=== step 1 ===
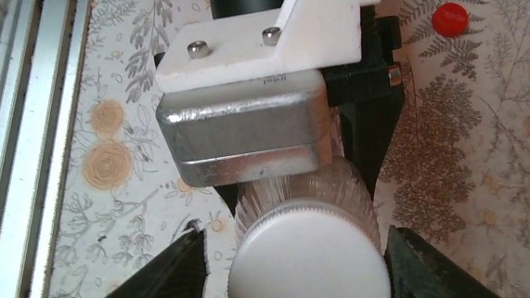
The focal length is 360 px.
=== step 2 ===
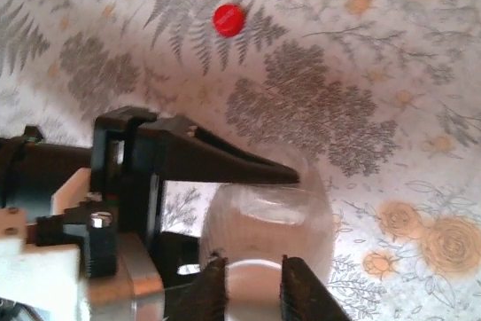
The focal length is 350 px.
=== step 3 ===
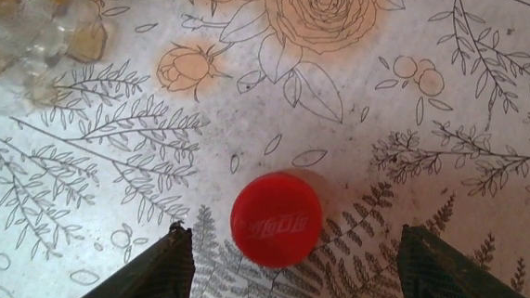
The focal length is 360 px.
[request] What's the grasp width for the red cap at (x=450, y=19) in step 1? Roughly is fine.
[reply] 0.03 m
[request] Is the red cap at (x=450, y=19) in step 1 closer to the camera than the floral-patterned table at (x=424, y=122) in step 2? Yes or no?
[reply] no
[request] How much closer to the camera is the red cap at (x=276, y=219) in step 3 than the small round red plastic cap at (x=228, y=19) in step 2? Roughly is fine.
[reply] 0.21 m
